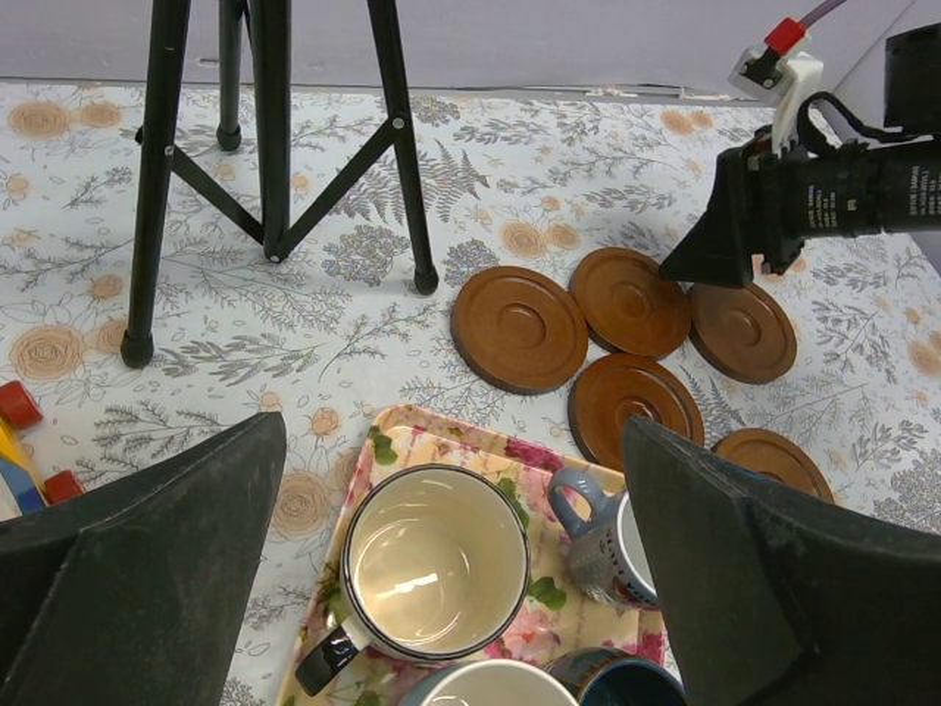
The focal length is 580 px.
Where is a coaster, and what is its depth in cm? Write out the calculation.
Location: (518, 324)
Edge pixels: (461, 292), (577, 370)
Apparent span = sqrt((577 - 461)^2 + (370 - 292)^2) = 140 px
Real span: about 10.7 cm
Distance = focal length * real span / apparent span = 580 * 10.7 / 140 = 44.3 cm
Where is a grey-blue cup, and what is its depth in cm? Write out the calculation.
Location: (606, 562)
Edge pixels: (580, 471), (618, 604)
Apparent span = sqrt((618 - 580)^2 + (604 - 471)^2) = 138 px
Real span: about 7.6 cm
Distance = focal length * real span / apparent span = 580 * 7.6 / 138 = 31.9 cm
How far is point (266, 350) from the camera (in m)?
0.392
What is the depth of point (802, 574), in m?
0.072
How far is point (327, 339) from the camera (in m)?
0.409
